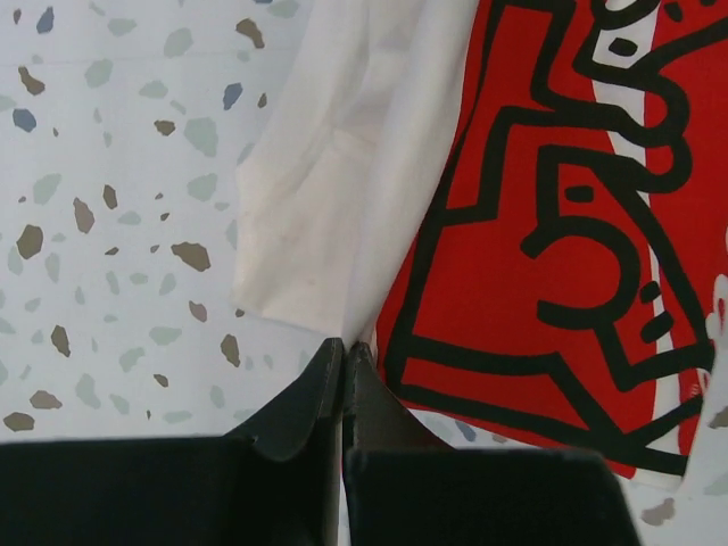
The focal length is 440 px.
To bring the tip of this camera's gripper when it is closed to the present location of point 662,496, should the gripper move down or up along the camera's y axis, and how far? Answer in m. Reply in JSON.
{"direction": "down", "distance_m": 0.094}

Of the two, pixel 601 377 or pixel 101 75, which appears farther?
pixel 101 75

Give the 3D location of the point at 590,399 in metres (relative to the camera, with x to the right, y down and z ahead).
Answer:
(0.102, 0.057, 0.204)

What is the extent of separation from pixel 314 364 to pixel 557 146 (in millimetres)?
152

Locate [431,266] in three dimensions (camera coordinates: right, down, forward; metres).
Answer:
(0.029, -0.005, 0.211)

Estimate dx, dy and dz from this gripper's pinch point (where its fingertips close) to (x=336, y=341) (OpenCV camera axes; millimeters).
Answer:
(-3, -4, -6)

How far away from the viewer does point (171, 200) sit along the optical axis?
0.822ft

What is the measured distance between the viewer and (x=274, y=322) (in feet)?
0.823

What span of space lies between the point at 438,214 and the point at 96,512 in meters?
0.190

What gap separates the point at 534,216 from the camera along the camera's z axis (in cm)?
20.2

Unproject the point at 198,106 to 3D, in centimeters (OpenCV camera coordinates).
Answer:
(-9.6, -9.5, 24.5)

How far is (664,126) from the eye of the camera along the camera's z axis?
19.1 cm

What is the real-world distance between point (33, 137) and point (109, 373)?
0.479 ft

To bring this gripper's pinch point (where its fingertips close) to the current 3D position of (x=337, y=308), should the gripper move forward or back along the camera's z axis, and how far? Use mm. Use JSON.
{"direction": "forward", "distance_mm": 96}

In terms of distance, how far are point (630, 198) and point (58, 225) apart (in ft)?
1.007

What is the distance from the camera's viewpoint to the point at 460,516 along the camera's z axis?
0.100 ft

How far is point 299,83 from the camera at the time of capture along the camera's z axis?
232mm

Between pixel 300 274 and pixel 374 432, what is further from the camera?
pixel 300 274

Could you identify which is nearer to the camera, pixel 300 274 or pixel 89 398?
pixel 300 274

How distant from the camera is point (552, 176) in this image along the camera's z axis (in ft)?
0.655

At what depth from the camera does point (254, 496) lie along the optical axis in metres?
0.040

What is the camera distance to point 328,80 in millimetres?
227

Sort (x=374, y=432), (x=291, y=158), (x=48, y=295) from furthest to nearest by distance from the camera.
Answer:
(x=48, y=295) → (x=291, y=158) → (x=374, y=432)

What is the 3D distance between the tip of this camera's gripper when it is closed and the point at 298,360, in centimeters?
11.1

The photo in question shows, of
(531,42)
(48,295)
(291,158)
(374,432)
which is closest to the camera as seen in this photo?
(374,432)

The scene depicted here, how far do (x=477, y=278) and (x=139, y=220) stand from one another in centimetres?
19.2

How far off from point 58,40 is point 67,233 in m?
0.110
